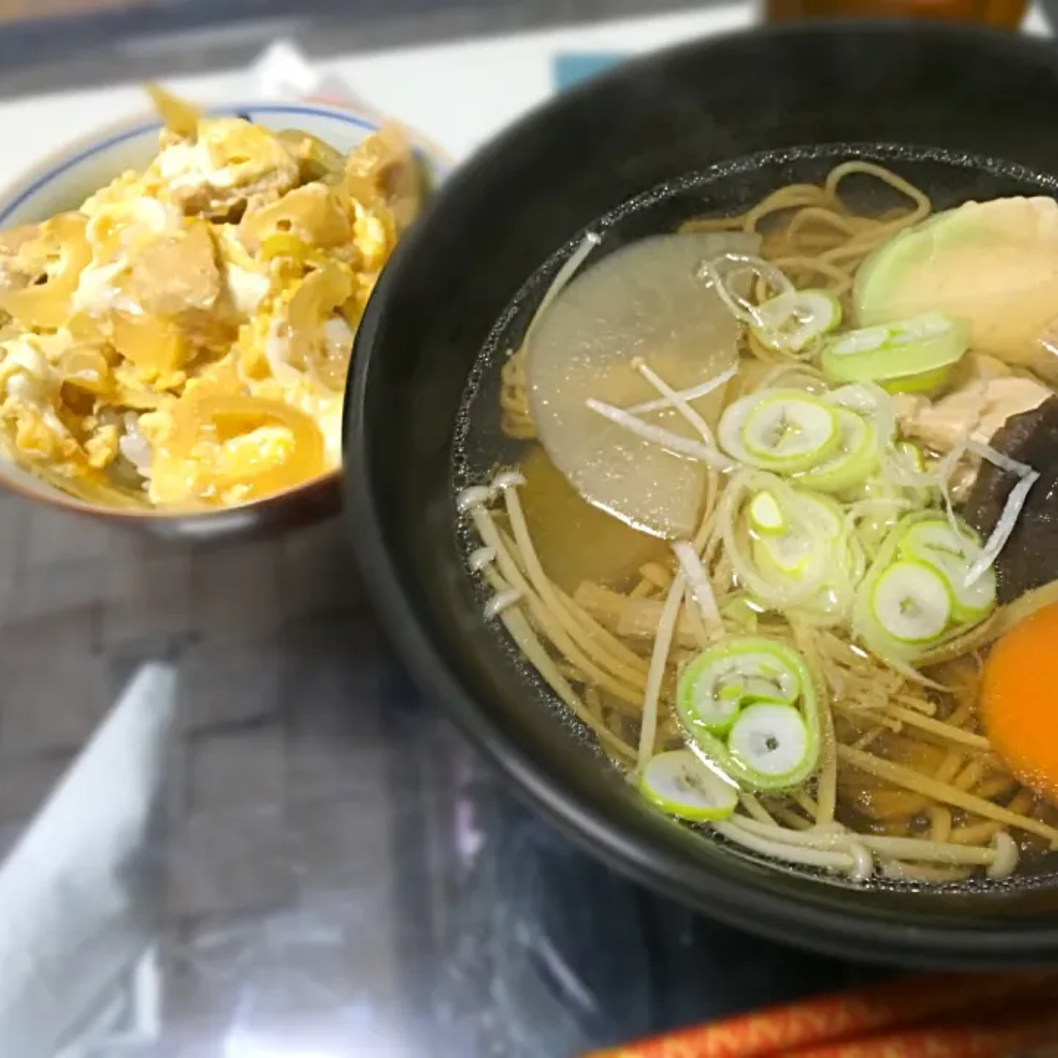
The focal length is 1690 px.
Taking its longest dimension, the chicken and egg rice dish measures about 9.7 centimetres.
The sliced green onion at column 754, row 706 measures 2.3 centimetres across.
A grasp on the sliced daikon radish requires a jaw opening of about 3.8 centimetres.
